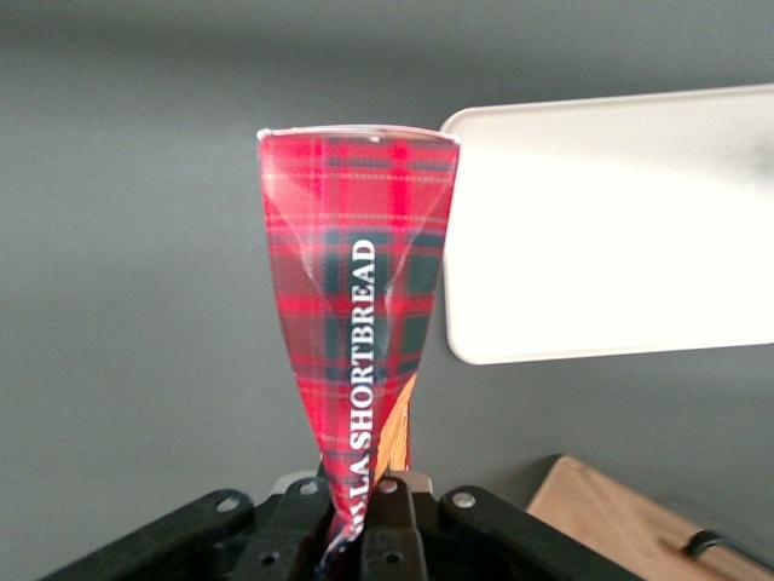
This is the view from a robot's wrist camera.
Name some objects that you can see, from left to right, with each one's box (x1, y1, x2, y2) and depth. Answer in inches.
white plastic tray: [443, 85, 774, 364], 19.4 in
wooden board: [527, 456, 774, 581], 16.5 in

